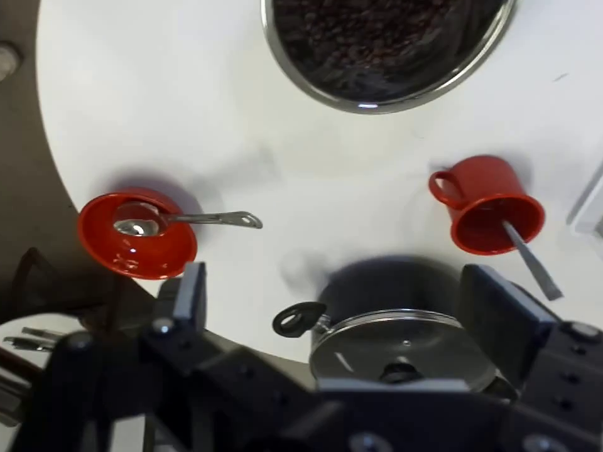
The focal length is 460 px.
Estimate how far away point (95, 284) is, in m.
1.852
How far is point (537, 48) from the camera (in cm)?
44.8
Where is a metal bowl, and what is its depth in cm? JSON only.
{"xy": [369, 107], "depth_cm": 43.9}
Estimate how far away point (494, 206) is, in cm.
52.8
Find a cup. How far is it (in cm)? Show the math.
Pixel: (488, 179)
Edges: (467, 158), (510, 251)
Size in the image = sqrt((510 - 467)**2 + (251 - 158)**2) = 102 px
True size ~ 11.6 cm
Distance = focal length * true size / size in the image = 460 * 11.6 / 102 = 52.3 cm
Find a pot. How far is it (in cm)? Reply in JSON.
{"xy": [388, 288], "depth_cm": 58.7}
